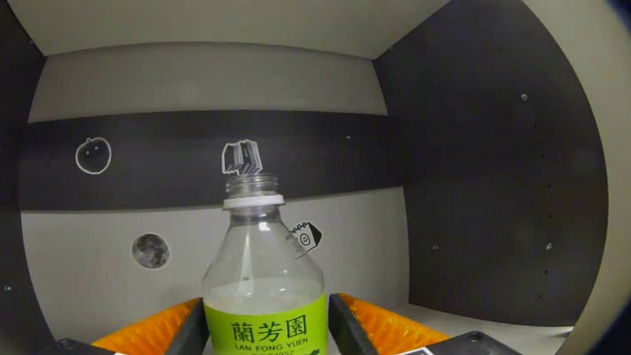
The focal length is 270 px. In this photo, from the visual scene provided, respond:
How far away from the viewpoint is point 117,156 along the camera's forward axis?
0.218 meters

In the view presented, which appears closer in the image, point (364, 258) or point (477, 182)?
point (477, 182)

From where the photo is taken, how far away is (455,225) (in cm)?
29.4

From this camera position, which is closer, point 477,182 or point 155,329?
point 155,329

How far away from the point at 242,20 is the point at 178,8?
79 millimetres

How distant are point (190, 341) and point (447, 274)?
31.5 centimetres

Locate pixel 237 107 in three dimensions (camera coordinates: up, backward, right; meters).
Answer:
(0.089, -0.283, -0.086)

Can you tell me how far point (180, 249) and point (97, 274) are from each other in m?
0.101

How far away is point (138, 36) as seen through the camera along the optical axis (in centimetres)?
22.8

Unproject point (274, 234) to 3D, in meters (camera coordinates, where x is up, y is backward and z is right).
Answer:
(-0.029, -0.115, -0.017)

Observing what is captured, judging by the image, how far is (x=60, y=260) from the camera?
17.1 cm

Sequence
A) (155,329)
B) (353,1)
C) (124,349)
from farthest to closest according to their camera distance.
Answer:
1. (353,1)
2. (155,329)
3. (124,349)

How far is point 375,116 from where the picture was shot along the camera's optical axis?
0.370 metres

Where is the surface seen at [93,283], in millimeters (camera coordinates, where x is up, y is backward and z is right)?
(-129, -185, -220)

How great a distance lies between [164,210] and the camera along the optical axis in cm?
23.3

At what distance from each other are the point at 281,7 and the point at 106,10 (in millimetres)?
198

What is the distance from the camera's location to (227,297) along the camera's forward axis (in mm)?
102

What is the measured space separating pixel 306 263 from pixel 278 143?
8.02 inches

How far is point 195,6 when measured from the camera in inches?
8.29

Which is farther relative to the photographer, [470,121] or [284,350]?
[470,121]

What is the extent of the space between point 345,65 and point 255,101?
164 mm

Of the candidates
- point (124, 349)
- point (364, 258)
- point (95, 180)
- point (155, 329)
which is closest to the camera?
point (124, 349)

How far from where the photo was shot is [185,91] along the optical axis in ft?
0.850
